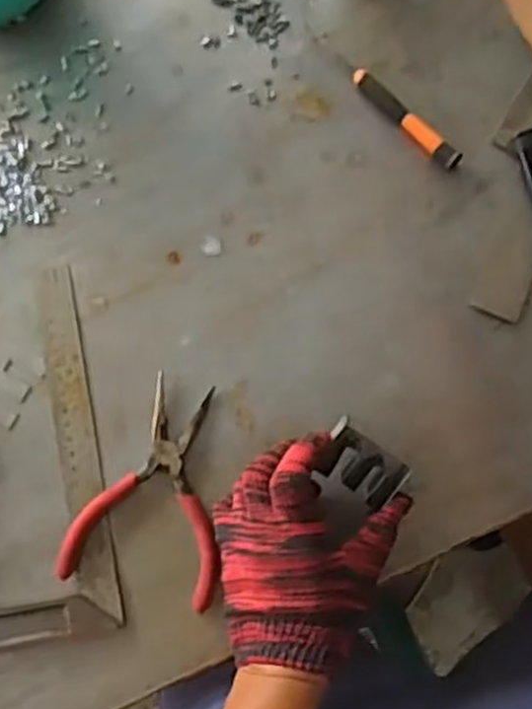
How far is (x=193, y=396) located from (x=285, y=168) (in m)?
0.18

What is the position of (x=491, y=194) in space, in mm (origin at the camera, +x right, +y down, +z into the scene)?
(164, -115, 567)

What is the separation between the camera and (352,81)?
1.884 feet

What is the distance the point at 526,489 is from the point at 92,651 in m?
0.32

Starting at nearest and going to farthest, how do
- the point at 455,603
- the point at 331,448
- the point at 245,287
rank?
the point at 331,448, the point at 245,287, the point at 455,603

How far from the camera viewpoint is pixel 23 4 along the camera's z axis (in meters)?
0.57

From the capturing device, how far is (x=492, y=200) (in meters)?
0.57

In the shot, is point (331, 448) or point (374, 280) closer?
point (331, 448)

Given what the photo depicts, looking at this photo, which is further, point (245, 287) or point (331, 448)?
point (245, 287)

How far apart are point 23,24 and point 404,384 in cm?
37.1

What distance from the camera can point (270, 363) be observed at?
0.55 metres

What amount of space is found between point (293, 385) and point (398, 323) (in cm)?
8.6

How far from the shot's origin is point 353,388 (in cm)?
54.4

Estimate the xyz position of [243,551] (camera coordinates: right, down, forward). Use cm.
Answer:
(-1.4, 12.5, 48.9)

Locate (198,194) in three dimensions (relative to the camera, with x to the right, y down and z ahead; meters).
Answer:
(-0.046, -0.111, 0.568)

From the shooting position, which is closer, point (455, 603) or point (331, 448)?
point (331, 448)

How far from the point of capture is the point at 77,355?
54.9cm

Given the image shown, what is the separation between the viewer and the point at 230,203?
1.860 feet

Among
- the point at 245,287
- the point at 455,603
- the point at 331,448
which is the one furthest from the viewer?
the point at 455,603

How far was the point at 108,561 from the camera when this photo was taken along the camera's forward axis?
1.737ft

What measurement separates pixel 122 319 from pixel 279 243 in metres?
0.12

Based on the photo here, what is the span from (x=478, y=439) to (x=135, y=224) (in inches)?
11.25

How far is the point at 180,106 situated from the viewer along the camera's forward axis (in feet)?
1.90
